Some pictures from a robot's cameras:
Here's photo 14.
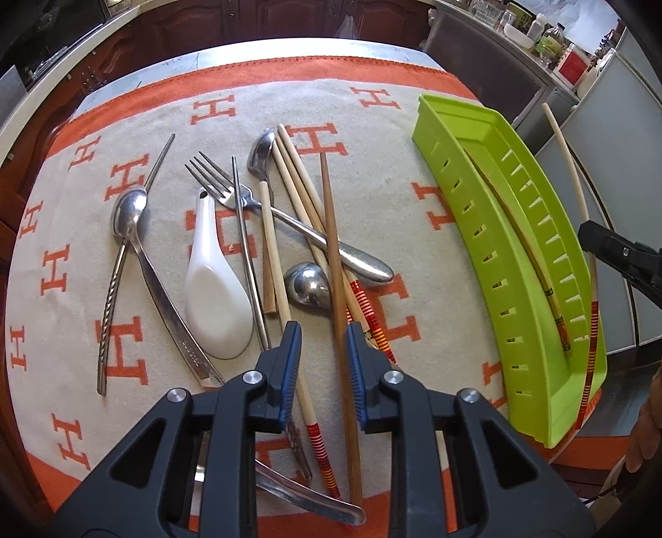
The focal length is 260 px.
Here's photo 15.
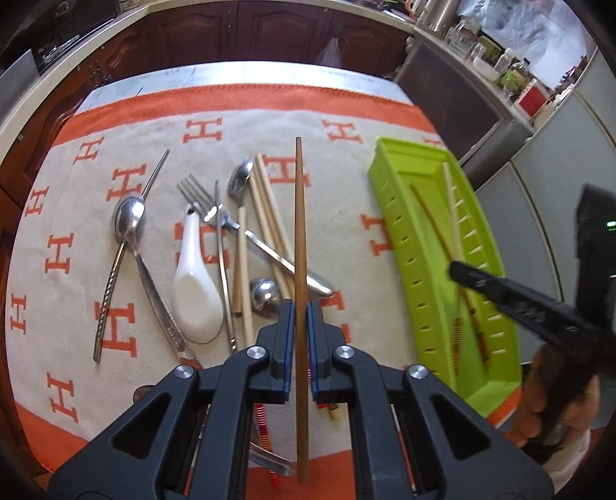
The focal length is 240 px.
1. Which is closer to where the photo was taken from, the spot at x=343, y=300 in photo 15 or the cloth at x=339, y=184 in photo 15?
the spot at x=343, y=300 in photo 15
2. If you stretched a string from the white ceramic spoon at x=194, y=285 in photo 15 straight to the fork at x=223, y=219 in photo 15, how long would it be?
6.8 cm
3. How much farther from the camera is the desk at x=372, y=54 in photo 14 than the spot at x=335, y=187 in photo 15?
6.7 cm
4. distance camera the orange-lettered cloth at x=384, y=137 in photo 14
21.3 cm
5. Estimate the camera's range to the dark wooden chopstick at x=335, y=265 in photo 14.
15.2 cm
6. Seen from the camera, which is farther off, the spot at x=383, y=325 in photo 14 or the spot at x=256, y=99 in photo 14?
the spot at x=256, y=99 in photo 14
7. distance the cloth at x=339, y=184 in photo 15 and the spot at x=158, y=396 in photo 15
23.6 cm
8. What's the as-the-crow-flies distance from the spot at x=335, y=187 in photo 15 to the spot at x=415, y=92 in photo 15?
87.1 cm
